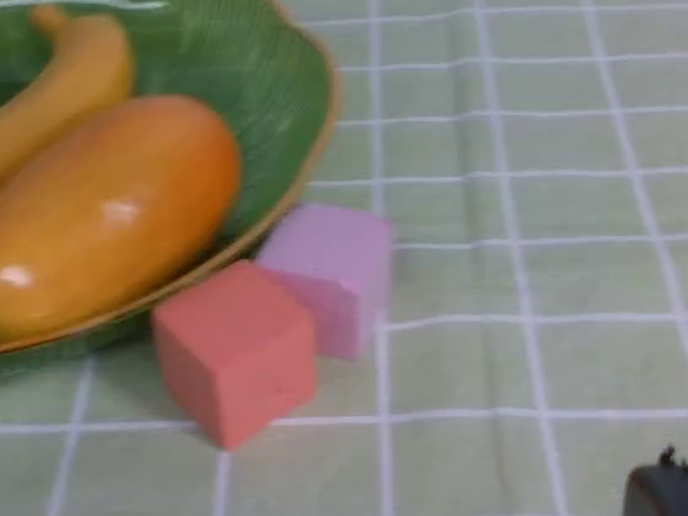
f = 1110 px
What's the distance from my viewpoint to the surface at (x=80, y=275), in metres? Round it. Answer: Roughly 0.32 m.
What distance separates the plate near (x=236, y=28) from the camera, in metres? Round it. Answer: Roughly 0.46 m.
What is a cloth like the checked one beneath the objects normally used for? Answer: Covering a table
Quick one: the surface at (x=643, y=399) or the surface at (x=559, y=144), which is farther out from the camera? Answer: The surface at (x=559, y=144).
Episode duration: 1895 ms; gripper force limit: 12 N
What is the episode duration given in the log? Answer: 1895 ms
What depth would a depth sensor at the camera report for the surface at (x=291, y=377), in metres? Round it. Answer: Roughly 0.33 m.
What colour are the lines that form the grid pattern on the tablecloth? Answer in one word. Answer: White
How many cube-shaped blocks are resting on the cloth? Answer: Two blocks
